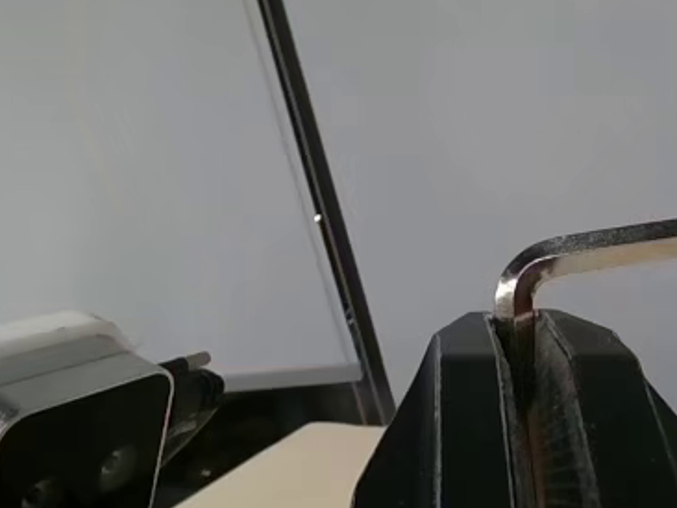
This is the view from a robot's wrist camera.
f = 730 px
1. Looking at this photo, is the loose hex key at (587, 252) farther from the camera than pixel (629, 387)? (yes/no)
Yes
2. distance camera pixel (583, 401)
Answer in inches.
2.7 inches
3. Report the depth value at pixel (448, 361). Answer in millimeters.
76 millimeters
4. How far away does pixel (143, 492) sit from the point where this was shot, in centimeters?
15.0 centimeters
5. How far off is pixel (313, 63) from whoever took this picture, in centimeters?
90.7 centimeters
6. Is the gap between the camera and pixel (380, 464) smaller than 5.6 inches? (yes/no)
Yes
